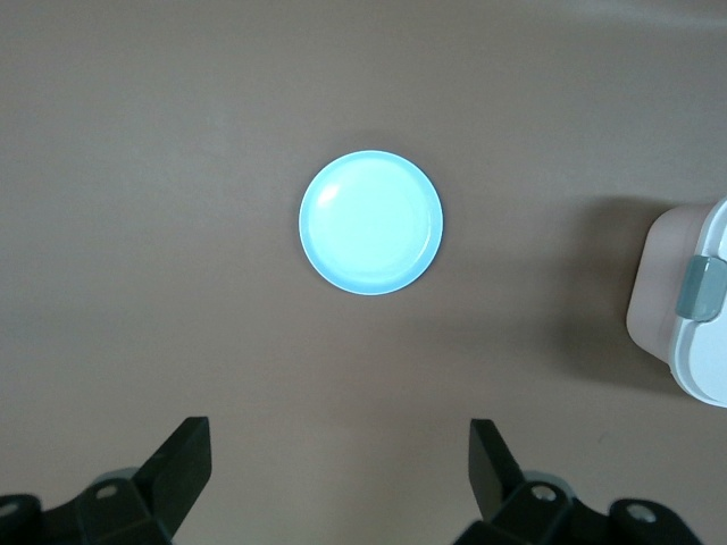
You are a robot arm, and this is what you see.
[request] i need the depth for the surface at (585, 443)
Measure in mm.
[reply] roughly 629 mm
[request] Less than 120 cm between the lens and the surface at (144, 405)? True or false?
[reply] true
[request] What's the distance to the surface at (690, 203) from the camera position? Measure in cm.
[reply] roughly 58.1 cm
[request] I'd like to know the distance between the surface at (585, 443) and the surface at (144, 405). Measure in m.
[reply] roughly 0.635 m
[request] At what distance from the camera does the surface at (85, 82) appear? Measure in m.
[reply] roughly 0.565 m
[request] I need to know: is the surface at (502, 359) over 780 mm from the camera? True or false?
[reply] false
